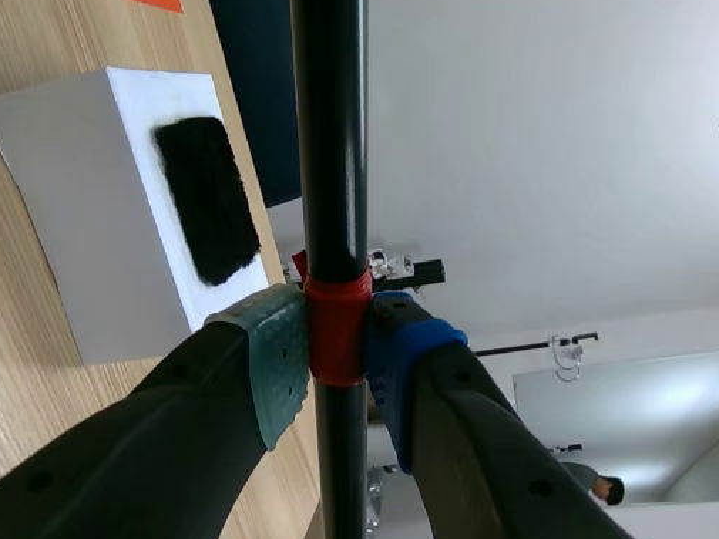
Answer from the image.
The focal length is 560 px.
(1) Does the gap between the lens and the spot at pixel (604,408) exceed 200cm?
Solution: Yes
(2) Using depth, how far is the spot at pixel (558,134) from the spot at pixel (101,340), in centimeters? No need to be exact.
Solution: Approximately 158cm
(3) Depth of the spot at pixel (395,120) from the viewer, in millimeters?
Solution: Approximately 1633mm
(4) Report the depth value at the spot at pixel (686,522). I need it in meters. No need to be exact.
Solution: Approximately 2.23m
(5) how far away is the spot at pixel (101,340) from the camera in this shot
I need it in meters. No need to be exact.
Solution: Approximately 0.33m
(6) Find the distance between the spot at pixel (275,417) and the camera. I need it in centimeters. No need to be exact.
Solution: Approximately 11cm
